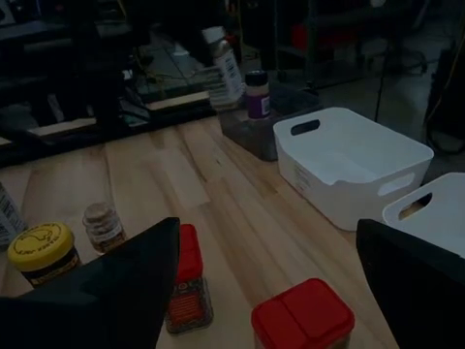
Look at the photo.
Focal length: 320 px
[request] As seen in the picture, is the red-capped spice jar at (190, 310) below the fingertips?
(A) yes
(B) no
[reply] (A)
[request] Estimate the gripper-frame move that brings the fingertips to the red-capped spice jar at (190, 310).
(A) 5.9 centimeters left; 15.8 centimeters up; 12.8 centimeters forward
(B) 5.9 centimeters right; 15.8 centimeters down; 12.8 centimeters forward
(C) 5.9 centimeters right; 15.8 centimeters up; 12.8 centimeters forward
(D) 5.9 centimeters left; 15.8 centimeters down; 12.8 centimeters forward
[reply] (D)
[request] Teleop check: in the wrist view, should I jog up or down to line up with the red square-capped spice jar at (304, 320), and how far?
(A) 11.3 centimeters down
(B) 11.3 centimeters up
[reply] (A)
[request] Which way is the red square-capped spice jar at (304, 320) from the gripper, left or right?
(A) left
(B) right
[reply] (B)
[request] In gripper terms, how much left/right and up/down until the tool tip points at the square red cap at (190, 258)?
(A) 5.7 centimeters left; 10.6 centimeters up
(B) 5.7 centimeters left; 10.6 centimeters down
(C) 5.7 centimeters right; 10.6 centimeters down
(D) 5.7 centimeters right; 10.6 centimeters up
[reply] (B)
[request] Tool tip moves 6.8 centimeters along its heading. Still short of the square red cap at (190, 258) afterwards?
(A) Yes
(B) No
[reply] (A)
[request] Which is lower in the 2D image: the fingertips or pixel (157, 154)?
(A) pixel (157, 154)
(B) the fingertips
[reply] (B)
